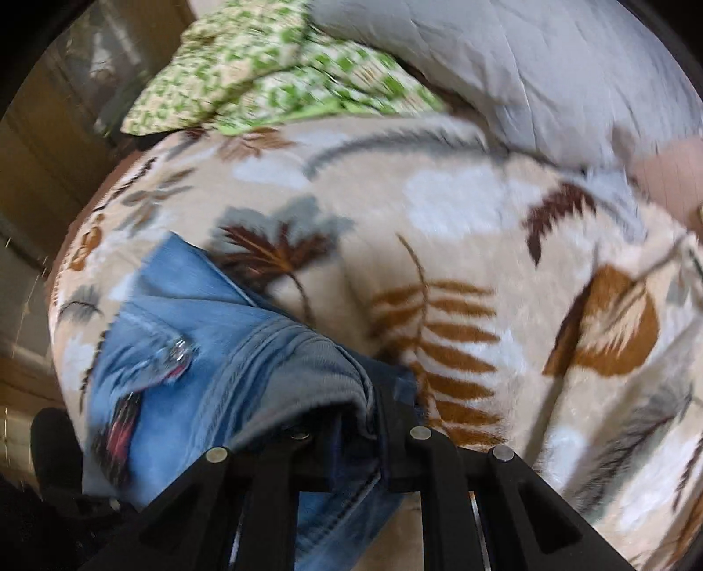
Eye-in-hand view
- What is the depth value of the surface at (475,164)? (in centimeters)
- 21.6 cm
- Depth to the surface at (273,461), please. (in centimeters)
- 6.4 cm
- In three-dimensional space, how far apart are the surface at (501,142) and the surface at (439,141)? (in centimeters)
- 7.0 cm
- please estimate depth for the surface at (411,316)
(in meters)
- 0.175 m
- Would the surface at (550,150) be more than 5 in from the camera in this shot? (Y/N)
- Y
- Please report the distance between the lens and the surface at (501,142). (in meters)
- 0.214 m
